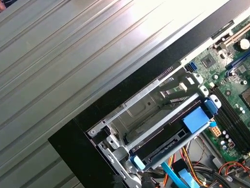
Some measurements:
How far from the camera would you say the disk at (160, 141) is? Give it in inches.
8.8
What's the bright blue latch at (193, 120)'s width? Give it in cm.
2.6
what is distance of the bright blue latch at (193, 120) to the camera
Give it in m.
0.220
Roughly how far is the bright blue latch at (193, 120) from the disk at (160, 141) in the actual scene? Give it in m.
0.045
